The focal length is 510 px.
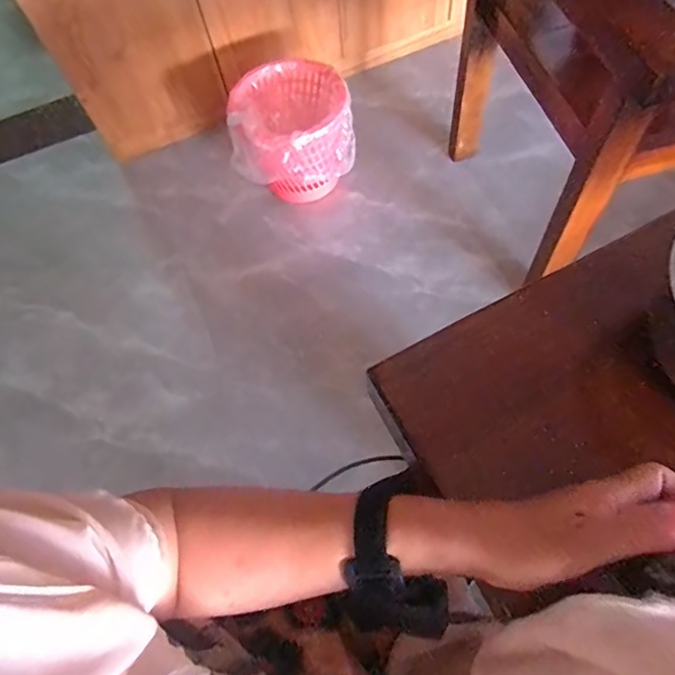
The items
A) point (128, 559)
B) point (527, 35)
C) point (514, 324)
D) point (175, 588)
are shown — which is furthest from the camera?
point (527, 35)

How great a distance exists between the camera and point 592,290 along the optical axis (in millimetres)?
400

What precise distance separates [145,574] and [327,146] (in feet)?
3.468

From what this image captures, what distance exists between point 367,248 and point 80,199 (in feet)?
2.666

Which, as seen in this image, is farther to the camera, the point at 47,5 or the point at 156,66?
the point at 156,66

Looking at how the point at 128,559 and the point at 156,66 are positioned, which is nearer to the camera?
the point at 128,559

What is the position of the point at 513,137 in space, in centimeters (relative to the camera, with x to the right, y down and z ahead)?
(50.1, -56.8, 142.1)

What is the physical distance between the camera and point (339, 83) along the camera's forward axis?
1198mm

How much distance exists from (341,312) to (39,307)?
2.434ft

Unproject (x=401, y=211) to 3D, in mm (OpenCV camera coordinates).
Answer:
(168, -328, 1317)

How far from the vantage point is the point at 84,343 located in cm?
123.7

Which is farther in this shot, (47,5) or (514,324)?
(47,5)

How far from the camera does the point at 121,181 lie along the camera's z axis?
56.11 inches

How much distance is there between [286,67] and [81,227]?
0.676m

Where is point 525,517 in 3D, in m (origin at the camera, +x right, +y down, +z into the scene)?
(0.107, 0.103, 0.289)

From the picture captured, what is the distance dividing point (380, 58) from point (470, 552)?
1598 millimetres

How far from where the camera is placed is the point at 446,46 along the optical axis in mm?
1593

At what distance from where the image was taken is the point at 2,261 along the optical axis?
1358 mm

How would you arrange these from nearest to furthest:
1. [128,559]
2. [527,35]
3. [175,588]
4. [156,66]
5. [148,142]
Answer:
[128,559] → [175,588] → [527,35] → [156,66] → [148,142]

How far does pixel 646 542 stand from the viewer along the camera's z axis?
252mm

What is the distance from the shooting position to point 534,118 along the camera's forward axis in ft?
4.809

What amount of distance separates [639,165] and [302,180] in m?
0.736

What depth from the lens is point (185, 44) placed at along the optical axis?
4.155 feet
